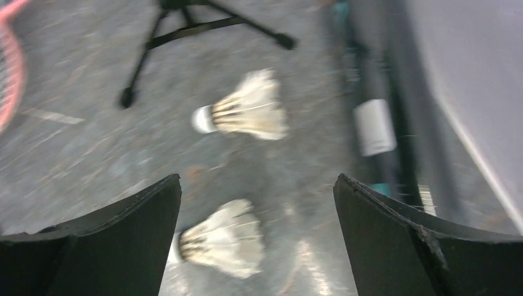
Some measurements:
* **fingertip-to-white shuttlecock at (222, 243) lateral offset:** Left 0.03 meters
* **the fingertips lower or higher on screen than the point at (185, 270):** Higher
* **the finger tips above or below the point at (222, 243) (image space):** Above
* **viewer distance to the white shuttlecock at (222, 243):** 0.21 meters
